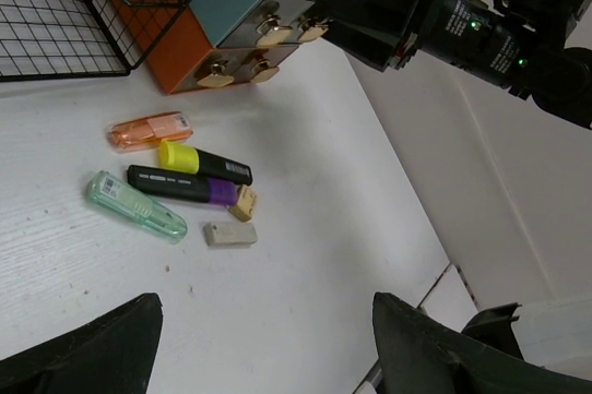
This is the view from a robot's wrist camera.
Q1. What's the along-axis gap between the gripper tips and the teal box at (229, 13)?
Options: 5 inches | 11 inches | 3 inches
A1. 11 inches

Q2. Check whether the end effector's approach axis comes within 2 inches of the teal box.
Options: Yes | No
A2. Yes

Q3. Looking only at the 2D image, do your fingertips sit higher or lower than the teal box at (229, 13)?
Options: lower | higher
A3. lower

